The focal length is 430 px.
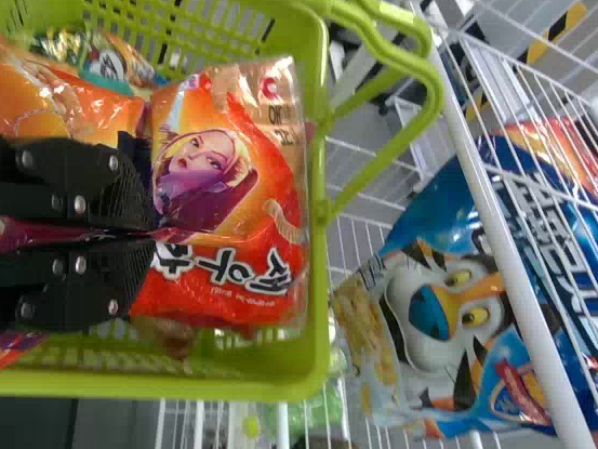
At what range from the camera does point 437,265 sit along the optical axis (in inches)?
16.05

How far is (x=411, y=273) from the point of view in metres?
0.42

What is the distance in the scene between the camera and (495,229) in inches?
8.95

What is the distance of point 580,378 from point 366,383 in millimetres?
196

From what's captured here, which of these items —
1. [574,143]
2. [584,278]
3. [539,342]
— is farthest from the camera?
[574,143]

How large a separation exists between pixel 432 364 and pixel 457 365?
2.4 cm

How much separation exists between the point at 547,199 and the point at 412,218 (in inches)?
5.24

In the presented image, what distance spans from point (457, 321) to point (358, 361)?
122 mm

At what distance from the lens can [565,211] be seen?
0.36m

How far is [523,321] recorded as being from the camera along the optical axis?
19.9 cm

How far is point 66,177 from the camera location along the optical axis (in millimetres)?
128

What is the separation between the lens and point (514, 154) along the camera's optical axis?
1.280 ft

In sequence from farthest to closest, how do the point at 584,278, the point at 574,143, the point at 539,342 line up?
the point at 574,143, the point at 584,278, the point at 539,342

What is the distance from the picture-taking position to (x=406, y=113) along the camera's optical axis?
2.14 metres

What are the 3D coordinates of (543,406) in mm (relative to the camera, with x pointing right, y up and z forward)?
(189, -141, 326)

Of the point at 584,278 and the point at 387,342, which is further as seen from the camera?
the point at 387,342

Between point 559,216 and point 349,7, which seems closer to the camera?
point 349,7

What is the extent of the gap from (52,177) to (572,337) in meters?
0.36

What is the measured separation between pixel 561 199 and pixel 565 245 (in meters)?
0.04

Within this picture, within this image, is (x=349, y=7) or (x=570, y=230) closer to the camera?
(x=349, y=7)

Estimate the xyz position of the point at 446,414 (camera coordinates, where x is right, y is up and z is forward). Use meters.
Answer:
(0.133, -0.173, 0.381)

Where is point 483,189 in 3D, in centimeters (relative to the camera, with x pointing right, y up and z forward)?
(10.5, 2.0, 24.2)

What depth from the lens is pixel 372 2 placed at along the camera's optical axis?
0.22m
